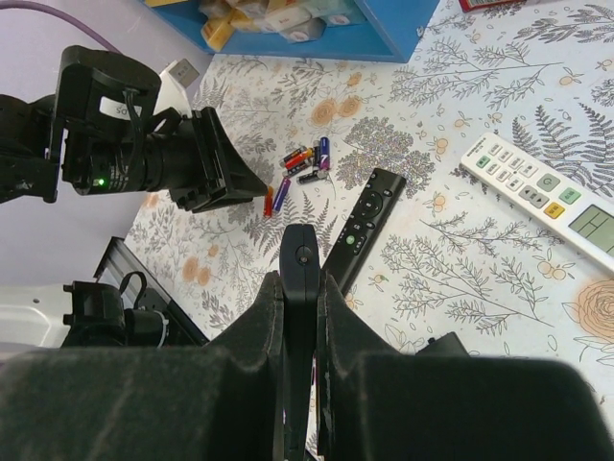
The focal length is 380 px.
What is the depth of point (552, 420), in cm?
3.1
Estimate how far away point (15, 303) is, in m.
0.412
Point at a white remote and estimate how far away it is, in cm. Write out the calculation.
Location: (563, 206)
Endpoints: (535, 218), (564, 175)
Apparent span = √((564 - 535)² + (218 - 175)²) = 52 px
Real span ≈ 3.7 cm
Distance = focal length × real span / apparent span = 380 × 3.7 / 52 = 27.0 cm
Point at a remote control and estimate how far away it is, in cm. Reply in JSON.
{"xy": [382, 191], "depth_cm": 37.7}
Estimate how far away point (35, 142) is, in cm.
29.1
